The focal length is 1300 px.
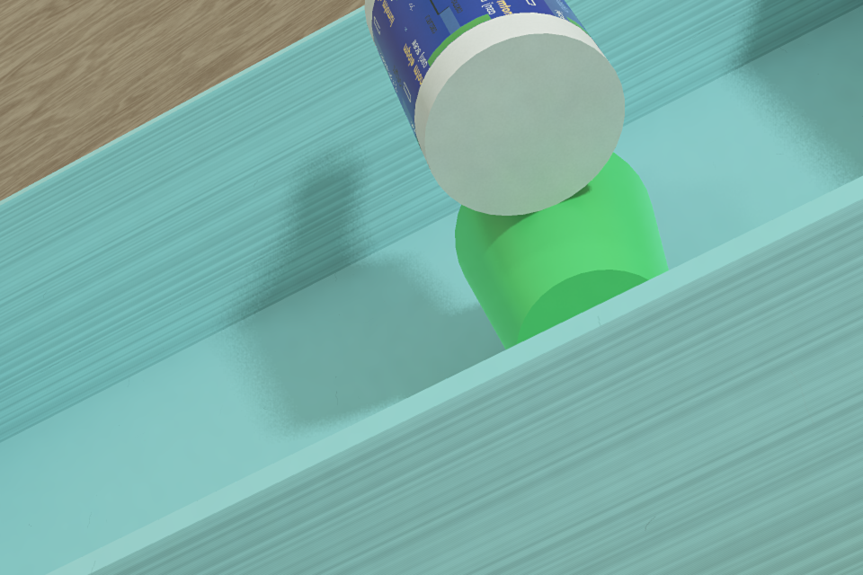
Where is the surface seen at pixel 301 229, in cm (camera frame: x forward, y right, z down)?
(68.7, -6.8, -3.1)

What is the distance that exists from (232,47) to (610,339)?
3.526 metres

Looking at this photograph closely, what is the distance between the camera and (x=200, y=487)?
0.570 metres

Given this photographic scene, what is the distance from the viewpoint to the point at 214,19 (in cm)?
364.8

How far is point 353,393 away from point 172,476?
0.094 metres

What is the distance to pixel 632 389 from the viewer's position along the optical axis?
0.288 metres

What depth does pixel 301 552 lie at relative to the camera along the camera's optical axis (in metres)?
0.300

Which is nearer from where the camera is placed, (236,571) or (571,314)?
(236,571)

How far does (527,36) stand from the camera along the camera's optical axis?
411 mm

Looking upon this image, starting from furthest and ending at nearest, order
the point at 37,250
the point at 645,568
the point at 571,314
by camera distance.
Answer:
1. the point at 37,250
2. the point at 571,314
3. the point at 645,568

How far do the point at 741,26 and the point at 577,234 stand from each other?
272mm

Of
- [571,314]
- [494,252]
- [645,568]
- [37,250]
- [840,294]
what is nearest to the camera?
[840,294]

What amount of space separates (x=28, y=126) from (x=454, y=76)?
3.243m

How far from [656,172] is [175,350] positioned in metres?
0.280

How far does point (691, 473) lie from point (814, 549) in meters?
0.039

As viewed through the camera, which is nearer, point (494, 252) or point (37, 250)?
point (494, 252)

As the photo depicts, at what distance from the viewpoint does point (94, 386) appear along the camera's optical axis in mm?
718

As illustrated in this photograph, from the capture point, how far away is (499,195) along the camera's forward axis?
1.462 ft

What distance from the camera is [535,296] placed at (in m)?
0.420

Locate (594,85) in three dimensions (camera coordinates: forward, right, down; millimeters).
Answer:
(428, 54, -66)

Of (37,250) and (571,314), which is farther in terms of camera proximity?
(37,250)

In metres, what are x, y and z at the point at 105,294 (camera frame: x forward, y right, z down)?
(0.695, -0.174, 0.004)

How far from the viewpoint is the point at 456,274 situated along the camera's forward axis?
62.4 cm
